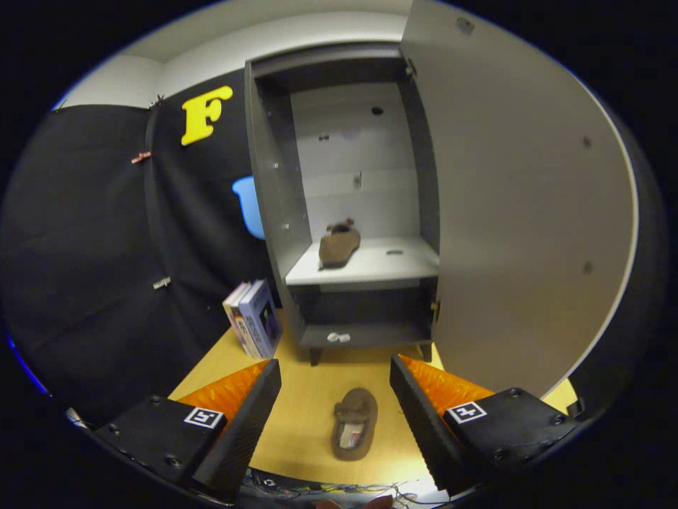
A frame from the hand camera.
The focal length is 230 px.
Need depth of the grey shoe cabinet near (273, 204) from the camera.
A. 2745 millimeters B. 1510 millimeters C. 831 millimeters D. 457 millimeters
D. 457 millimeters
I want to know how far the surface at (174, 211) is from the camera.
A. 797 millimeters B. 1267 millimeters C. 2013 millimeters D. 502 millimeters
A. 797 millimeters
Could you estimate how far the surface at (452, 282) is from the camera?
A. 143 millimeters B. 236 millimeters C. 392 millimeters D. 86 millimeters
C. 392 millimeters
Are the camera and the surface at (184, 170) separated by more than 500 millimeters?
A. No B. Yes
B. Yes
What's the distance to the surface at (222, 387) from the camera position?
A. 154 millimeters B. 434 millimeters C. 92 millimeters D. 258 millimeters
C. 92 millimeters
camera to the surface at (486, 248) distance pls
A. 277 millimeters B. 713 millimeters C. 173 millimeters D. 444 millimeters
A. 277 millimeters
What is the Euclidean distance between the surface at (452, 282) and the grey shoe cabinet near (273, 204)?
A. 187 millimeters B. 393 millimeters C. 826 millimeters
B. 393 millimeters
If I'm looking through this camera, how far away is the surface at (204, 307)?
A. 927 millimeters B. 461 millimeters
A. 927 millimeters
